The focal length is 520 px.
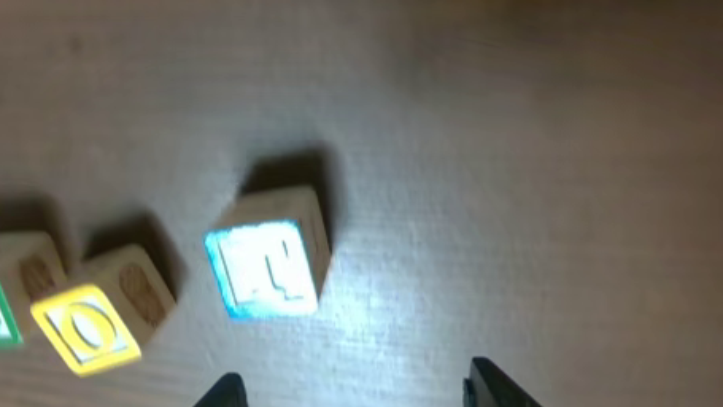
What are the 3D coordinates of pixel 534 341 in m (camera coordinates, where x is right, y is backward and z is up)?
(0.064, -0.190, -0.051)

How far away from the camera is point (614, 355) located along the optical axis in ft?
0.623

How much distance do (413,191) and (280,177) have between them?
0.046m

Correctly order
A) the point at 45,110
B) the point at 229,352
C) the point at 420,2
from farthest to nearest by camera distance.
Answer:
the point at 229,352 → the point at 45,110 → the point at 420,2

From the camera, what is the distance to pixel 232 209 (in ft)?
0.561

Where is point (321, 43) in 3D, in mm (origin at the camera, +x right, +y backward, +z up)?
(-12, -160, 49)

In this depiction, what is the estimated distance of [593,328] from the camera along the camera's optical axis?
18.7 cm

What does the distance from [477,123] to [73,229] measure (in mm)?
151

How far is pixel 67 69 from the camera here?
6.64 inches

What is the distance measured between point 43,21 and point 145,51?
0.114 ft

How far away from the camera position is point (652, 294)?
18.1 centimetres

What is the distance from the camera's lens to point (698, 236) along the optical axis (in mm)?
172

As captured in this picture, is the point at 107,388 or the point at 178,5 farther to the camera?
the point at 107,388

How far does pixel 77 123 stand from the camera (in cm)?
17.5

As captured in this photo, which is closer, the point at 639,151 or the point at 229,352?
the point at 639,151

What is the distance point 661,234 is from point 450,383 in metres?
0.092

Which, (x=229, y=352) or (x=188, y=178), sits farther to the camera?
(x=229, y=352)

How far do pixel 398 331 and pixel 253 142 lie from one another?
8.8 cm

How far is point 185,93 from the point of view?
169 mm

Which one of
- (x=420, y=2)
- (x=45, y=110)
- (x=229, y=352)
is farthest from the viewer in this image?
(x=229, y=352)

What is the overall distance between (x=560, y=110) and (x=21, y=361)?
0.237 metres

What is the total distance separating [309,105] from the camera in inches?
6.57

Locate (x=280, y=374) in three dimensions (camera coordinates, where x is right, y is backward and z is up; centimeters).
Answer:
(-3.3, -20.5, -6.9)
